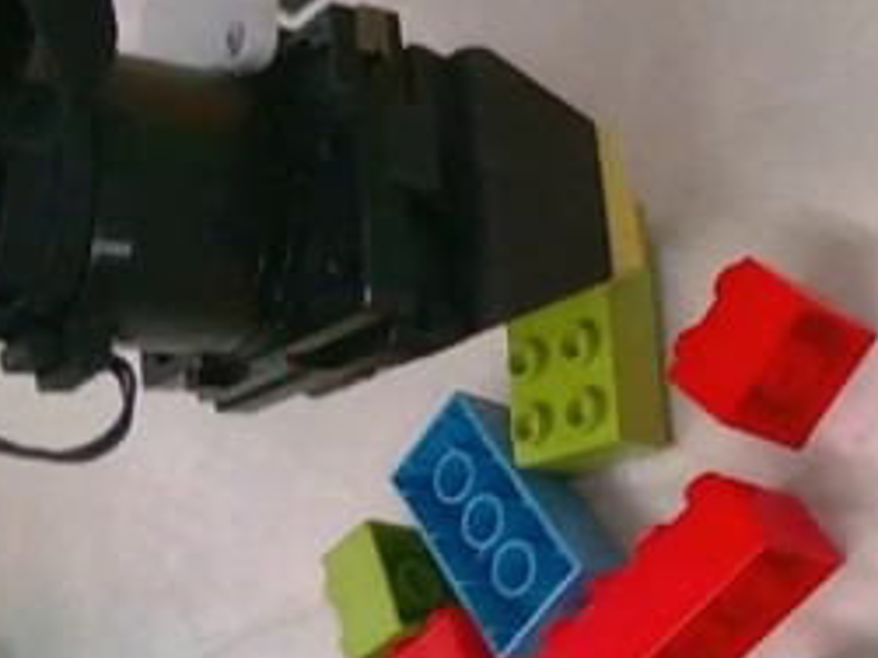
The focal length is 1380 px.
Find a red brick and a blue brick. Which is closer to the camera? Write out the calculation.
Red brick: pixel (778, 351), depth ≈ 28.0 cm
Blue brick: pixel (487, 509), depth ≈ 33.8 cm
Compare the depths: 28.0 < 33.8
Closer to the camera: red brick
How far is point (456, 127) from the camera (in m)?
0.27
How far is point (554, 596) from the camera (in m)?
0.31
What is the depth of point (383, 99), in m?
0.25
